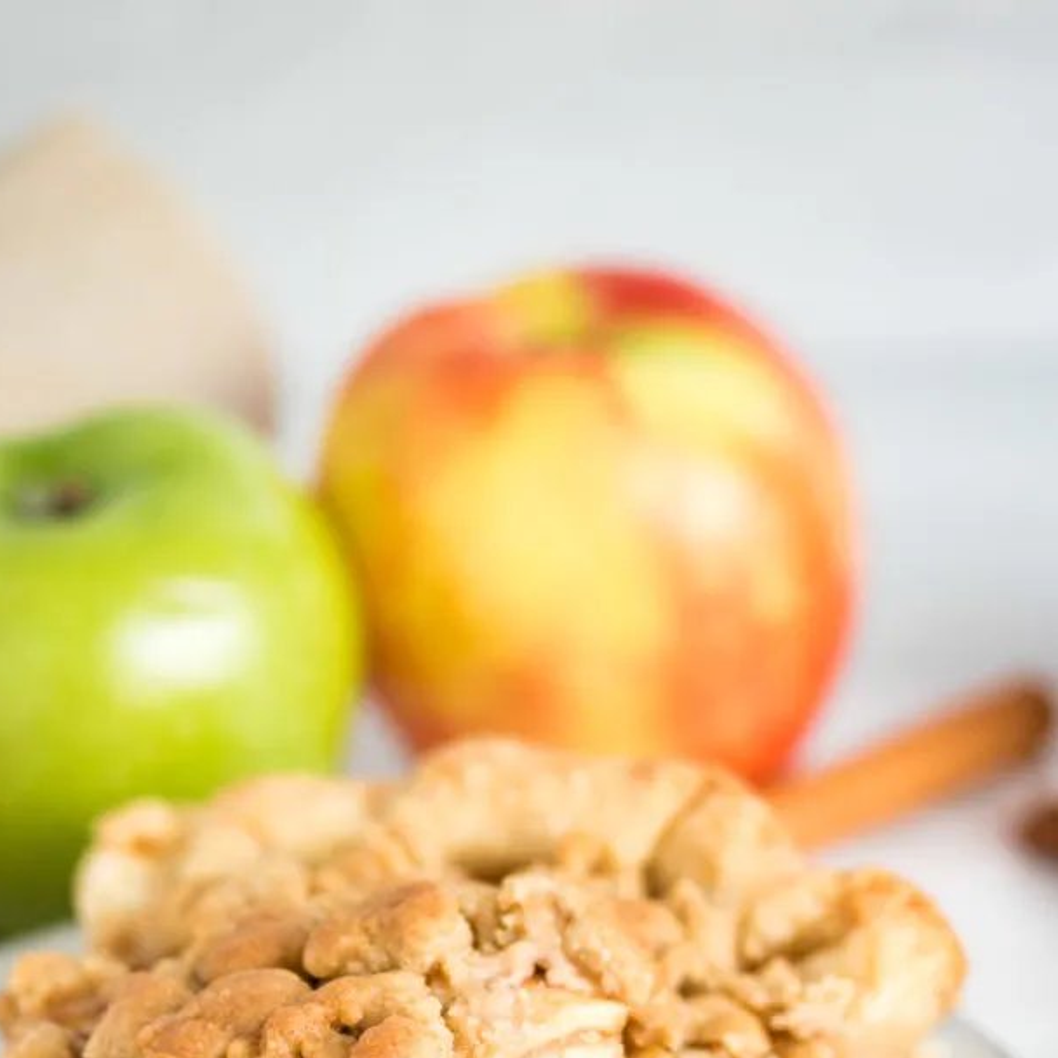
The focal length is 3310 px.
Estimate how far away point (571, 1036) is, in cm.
35.6
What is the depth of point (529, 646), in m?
0.503
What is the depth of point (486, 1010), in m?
0.351
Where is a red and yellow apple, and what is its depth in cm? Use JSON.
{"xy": [595, 521], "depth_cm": 50.0}
